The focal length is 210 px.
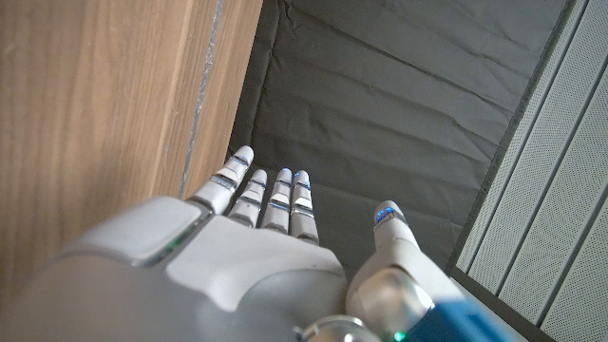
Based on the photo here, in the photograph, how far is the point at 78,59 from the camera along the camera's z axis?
0.129 meters

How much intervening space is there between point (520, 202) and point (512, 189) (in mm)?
87

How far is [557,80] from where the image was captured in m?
1.205

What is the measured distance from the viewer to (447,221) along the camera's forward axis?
0.702 meters

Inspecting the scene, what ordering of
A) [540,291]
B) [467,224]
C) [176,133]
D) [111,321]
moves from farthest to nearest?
[540,291] → [467,224] → [176,133] → [111,321]

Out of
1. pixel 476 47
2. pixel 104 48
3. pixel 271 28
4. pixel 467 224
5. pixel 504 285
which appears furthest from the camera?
pixel 504 285

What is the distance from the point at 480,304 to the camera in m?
1.257

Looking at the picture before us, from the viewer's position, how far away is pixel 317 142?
60.3cm

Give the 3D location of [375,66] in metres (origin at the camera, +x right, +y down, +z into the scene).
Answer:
(0.187, -0.286, 0.585)

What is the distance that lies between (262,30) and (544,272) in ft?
5.125

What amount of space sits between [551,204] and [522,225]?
15.7 centimetres

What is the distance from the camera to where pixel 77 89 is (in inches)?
5.25

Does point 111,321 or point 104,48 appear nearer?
point 111,321

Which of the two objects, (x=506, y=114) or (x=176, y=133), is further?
(x=506, y=114)

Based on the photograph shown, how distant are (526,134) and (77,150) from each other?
187.5 cm

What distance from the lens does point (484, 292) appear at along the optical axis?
1.261 meters

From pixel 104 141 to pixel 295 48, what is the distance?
499 mm

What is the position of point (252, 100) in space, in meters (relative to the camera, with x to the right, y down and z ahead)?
(-0.146, -0.192, 0.563)

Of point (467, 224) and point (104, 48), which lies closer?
point (104, 48)

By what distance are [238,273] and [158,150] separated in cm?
24.3

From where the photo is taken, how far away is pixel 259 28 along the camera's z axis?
0.535m

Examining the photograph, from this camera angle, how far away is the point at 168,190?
0.298 meters

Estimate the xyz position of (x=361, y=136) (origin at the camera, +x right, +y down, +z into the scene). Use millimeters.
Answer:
(156, -113, 615)
